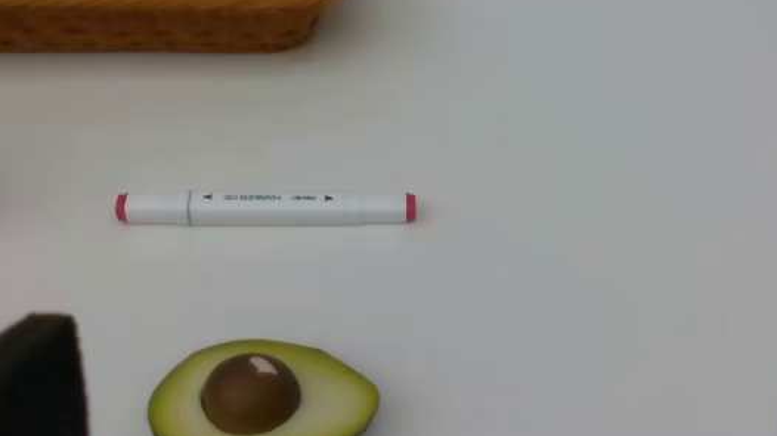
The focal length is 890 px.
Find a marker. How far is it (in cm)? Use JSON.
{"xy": [268, 207], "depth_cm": 45.4}
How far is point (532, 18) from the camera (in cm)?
58.4
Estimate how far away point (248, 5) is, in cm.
48.4
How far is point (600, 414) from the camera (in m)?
0.40
